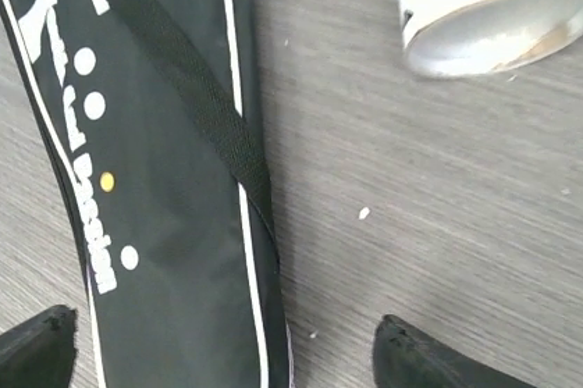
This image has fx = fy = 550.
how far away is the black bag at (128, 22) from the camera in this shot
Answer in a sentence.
From where the picture was taken, the black bag is about 10.4 inches away.

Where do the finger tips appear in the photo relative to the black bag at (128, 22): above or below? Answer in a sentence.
The finger tips appear below the black bag at (128, 22) in the photo.

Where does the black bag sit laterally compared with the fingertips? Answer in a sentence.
The left/right displacement of the black bag relative to the tool tip is 1.9 inches left.

